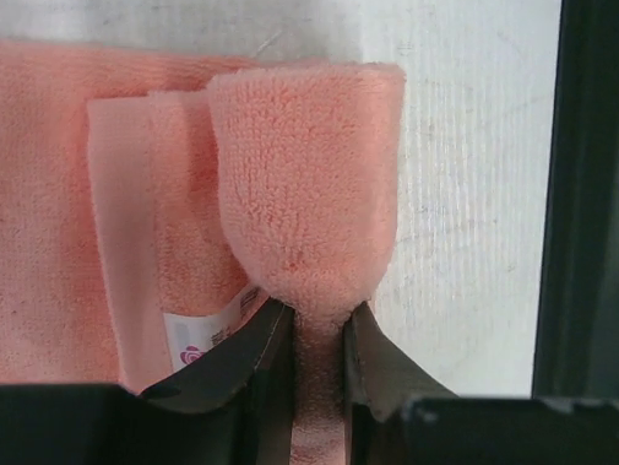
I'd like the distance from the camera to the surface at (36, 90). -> 5.1 inches
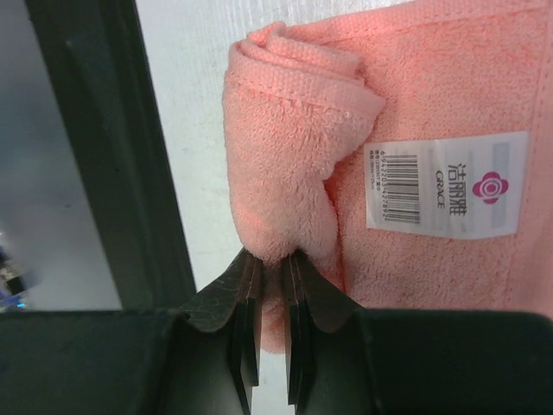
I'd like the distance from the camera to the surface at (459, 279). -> 4.5 inches
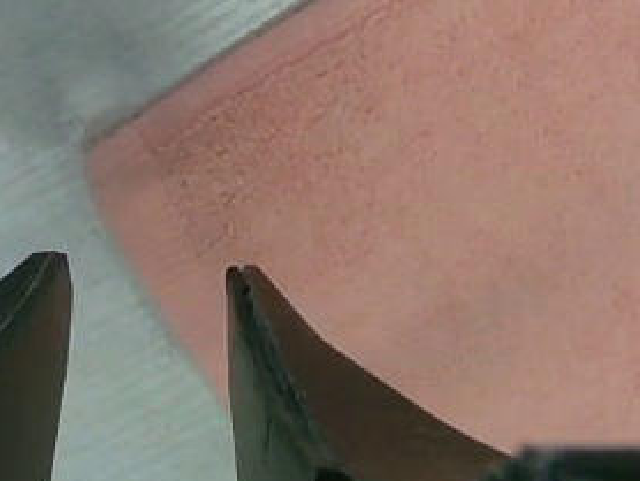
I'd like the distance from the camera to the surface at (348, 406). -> 3.5 inches
